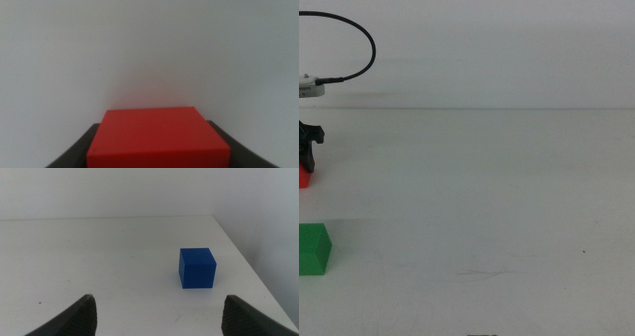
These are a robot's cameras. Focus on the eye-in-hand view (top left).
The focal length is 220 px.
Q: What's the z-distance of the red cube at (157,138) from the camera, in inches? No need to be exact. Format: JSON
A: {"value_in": 4}
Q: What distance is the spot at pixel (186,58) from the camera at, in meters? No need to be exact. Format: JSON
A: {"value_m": 0.14}
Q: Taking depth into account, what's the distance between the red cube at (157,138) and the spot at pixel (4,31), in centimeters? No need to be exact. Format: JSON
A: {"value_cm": 11}
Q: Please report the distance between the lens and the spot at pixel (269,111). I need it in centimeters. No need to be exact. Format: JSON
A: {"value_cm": 14}
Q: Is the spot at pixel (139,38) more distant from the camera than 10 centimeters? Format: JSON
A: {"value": true}
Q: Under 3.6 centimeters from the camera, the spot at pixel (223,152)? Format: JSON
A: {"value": false}
